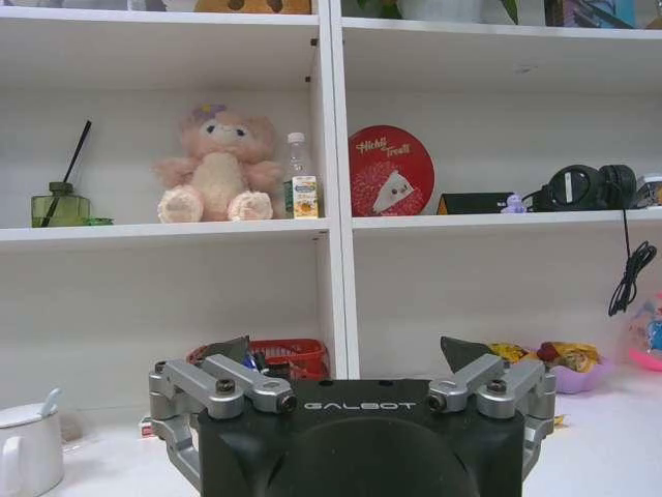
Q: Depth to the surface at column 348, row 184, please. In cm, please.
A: 65.5cm or so.
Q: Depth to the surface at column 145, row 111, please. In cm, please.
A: 84.2cm or so.
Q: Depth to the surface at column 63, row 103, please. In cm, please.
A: 82.0cm or so.
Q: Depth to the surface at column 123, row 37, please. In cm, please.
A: 65.9cm or so.
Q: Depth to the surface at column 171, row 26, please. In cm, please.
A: 63.9cm or so.
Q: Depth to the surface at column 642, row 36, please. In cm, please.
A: 74.2cm or so.
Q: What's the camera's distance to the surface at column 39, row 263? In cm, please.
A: 80.2cm, roughly.
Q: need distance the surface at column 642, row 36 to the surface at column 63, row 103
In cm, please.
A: It comes to 112.4cm.
